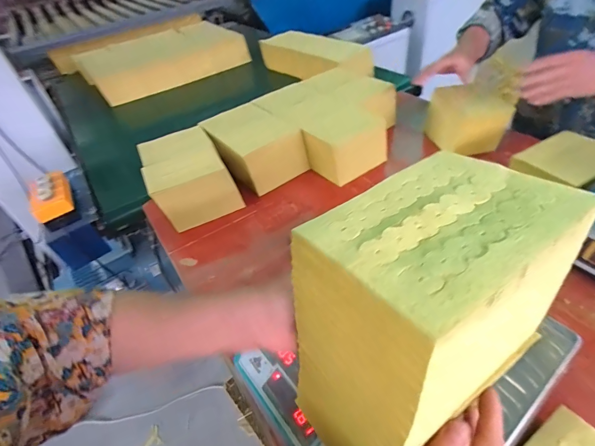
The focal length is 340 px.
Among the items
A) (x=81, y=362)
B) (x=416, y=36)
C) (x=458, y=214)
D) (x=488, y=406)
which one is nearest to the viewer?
(x=458, y=214)

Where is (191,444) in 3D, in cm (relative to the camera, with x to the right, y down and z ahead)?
(-38.9, 81.3, 124.6)

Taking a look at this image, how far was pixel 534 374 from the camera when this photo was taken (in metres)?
0.362

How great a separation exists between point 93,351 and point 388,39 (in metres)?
2.353

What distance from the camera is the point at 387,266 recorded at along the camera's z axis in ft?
0.631

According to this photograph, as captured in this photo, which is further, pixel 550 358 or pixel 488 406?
pixel 550 358

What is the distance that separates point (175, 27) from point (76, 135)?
885 millimetres

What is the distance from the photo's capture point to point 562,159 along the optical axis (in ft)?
2.057

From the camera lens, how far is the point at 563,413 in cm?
36.6

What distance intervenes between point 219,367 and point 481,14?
1474 millimetres

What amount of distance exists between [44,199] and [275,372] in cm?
64.8

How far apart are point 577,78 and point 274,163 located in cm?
63.2

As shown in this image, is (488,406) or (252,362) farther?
(252,362)

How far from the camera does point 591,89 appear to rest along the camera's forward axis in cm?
66.3

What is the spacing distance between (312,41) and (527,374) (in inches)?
50.11

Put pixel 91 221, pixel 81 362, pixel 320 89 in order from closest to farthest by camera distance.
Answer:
pixel 81 362 → pixel 91 221 → pixel 320 89

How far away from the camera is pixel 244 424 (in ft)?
4.134

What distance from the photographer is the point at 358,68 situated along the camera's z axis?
45.80 inches

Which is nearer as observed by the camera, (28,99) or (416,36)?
(28,99)

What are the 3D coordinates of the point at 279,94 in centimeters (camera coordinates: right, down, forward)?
(-5.1, -35.9, 95.3)

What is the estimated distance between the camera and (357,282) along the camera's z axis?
0.188 m

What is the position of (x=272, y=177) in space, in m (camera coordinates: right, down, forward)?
(-0.062, -0.113, 0.834)

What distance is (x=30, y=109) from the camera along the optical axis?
1.113m
